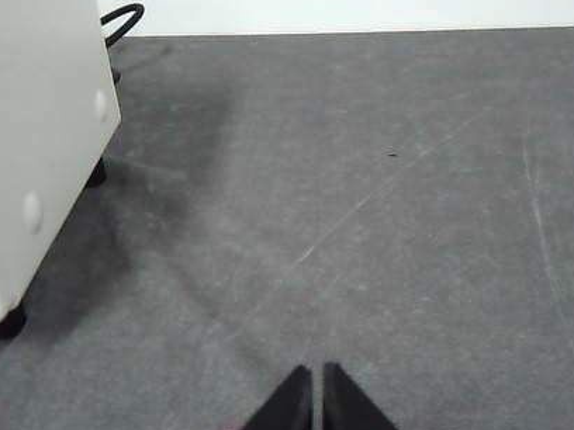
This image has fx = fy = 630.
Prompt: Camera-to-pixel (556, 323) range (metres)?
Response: 0.297

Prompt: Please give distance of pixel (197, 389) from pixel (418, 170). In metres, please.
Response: 0.227

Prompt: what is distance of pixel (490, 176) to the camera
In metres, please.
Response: 0.419

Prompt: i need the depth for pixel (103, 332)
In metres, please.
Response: 0.305

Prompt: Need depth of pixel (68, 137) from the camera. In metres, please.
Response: 0.338

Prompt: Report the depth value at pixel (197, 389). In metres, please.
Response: 0.273

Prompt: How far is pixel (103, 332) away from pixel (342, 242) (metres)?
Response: 0.138

